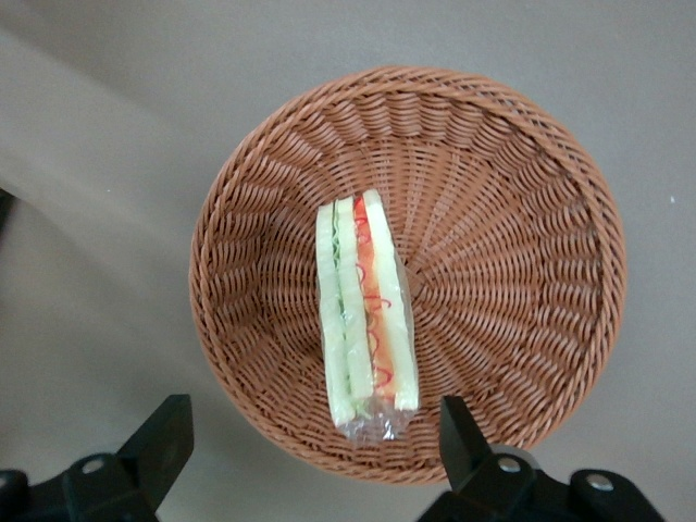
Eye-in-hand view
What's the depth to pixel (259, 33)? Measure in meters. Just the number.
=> 0.303
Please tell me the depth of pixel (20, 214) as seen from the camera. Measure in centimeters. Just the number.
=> 34.6
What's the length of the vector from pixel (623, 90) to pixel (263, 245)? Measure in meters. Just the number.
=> 0.285
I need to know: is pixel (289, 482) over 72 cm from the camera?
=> No
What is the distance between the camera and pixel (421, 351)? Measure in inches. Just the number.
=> 13.2
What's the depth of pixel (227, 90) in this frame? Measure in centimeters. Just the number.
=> 31.3
